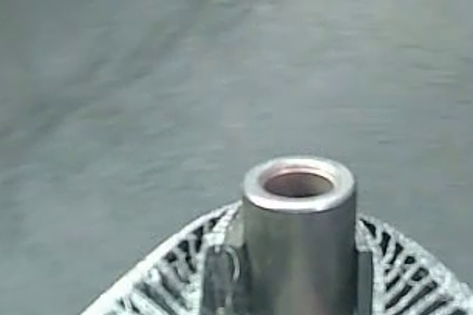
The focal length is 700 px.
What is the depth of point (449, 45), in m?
0.223
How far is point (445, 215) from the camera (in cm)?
19.4
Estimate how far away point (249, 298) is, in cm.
12.7
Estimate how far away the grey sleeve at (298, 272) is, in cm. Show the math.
Physical span ≈ 2.1 cm
Endpoints: (238, 272), (356, 272)
Span in the image = 356 - 238 = 118 px
Depth = focal length × physical span / span in the image = 700 × 2.1 / 118 = 12.5 cm
